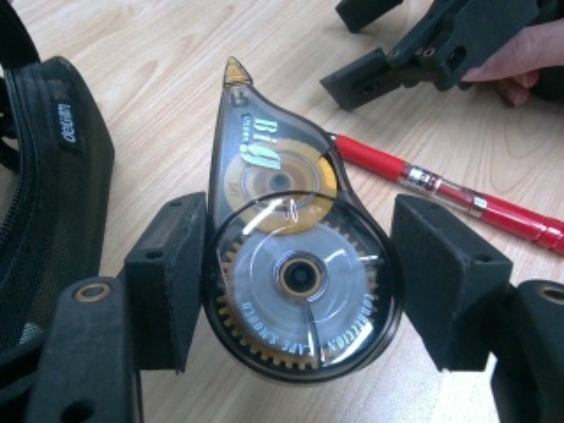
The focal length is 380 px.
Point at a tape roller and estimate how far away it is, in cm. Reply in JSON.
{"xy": [302, 284], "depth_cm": 8.9}
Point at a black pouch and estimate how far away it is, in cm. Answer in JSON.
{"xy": [43, 256], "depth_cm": 10.0}
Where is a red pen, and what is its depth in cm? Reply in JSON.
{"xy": [538, 228], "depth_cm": 17.8}
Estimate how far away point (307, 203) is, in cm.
9.5
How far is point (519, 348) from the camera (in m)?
0.07
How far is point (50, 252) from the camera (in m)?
0.10
